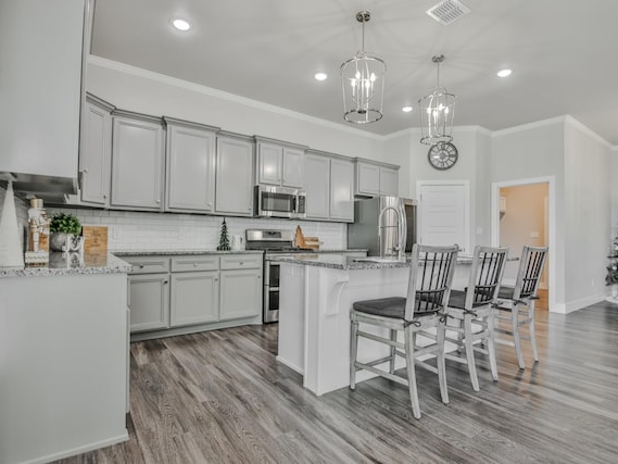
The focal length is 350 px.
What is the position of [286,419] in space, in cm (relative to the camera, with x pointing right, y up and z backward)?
(-13, -108, -203)

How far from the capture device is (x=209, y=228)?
4472 millimetres

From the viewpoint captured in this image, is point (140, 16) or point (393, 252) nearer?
point (140, 16)

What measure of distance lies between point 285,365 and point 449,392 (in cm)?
124

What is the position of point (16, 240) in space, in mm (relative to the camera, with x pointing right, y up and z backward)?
(-1402, -42, -1713)

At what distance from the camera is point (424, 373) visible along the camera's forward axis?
2715 mm

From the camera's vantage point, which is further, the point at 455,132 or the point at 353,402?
the point at 455,132

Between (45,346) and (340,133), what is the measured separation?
5.04 meters

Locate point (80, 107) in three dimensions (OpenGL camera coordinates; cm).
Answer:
(-111, 61, -173)

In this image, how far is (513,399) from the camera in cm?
229

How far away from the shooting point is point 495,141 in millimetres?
5976

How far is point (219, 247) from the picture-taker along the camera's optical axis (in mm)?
4395

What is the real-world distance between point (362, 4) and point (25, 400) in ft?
10.9

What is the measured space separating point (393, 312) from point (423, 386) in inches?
29.1

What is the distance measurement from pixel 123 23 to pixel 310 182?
2.81 metres

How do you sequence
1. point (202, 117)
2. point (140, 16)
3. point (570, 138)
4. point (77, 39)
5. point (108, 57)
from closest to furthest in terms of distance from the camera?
point (77, 39), point (140, 16), point (108, 57), point (202, 117), point (570, 138)

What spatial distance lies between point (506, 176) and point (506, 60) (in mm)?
2595

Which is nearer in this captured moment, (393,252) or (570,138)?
(393,252)

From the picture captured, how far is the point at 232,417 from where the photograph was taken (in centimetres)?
205

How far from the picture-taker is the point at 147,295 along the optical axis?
3.50m

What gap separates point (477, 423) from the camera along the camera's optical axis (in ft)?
6.55

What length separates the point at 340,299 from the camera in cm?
243

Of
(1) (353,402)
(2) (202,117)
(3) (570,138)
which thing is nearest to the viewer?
(1) (353,402)
